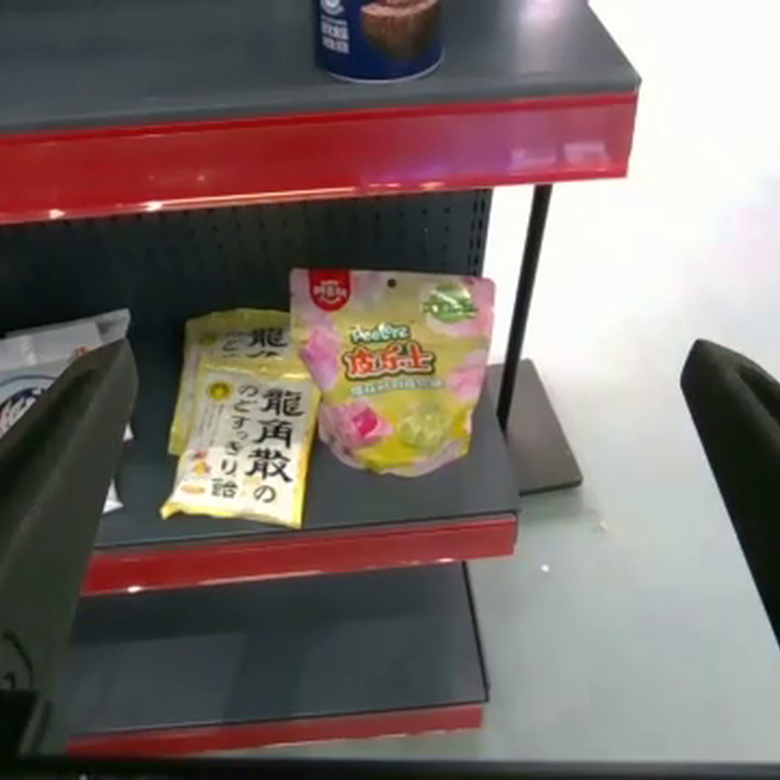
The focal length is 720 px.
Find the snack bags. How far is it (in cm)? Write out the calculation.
Pixel: (245, 423)
Edges: (189, 432), (307, 448)
Size in pixels = √((307 - 189)² + (448 - 432)²) = 119 px
Real size ≈ 11.8 cm
Depth = focal length · real size / size in pixels = 720 · 11.8 / 119 = 71.4 cm
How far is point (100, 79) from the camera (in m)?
0.357
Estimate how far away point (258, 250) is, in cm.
78.9
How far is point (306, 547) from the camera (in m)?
0.669
